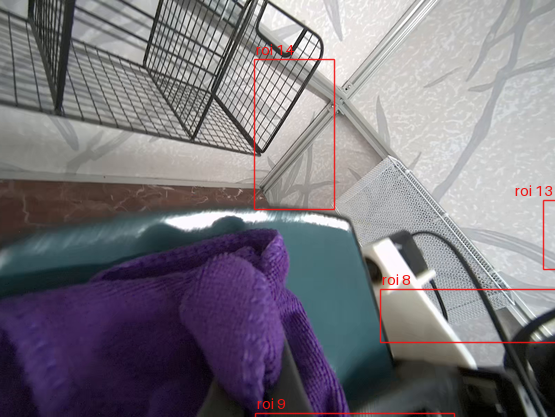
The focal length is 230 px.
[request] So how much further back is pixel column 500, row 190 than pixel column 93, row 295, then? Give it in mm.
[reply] 486 mm
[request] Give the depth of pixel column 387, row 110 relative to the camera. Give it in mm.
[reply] 674 mm
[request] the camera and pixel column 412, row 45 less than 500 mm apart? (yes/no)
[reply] No
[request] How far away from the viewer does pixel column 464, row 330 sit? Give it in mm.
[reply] 591 mm
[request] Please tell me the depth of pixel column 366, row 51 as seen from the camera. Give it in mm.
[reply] 648 mm
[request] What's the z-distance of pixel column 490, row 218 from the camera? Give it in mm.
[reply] 563 mm
